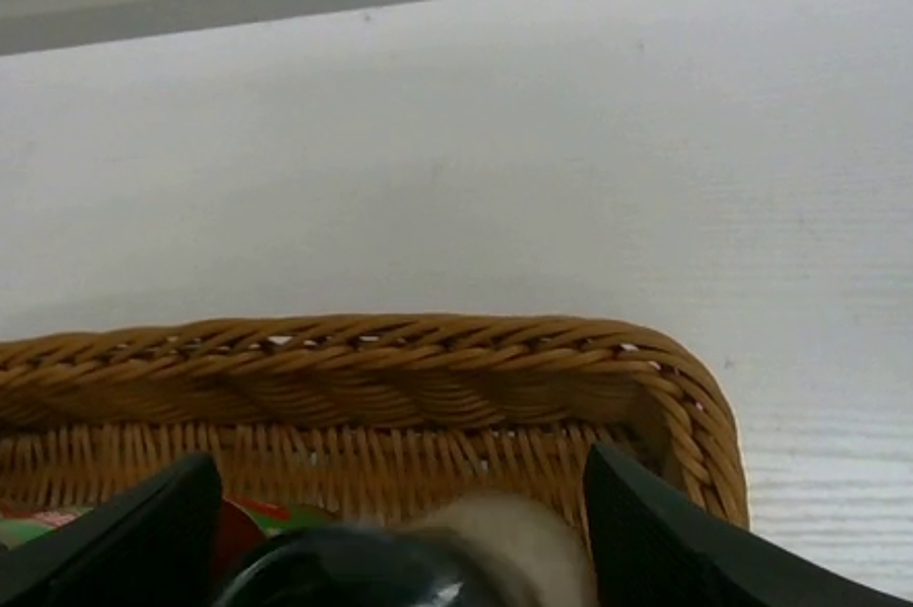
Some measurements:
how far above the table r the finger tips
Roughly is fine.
14 cm.

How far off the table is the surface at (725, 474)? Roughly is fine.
6 cm.

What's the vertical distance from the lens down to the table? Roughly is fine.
28 cm.

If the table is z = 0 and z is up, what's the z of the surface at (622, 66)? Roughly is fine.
0 cm.

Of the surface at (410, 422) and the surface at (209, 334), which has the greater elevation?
The surface at (209, 334).

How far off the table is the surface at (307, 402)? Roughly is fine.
3 cm.

